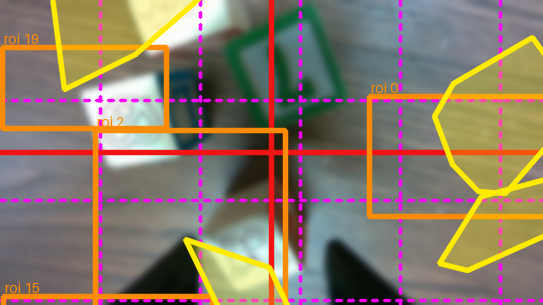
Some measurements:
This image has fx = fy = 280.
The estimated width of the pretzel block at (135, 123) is 4.0 cm.
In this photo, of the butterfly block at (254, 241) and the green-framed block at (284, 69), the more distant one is the butterfly block.
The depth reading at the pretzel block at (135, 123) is 9.4 cm.
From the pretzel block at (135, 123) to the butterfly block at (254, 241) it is 5.9 cm.
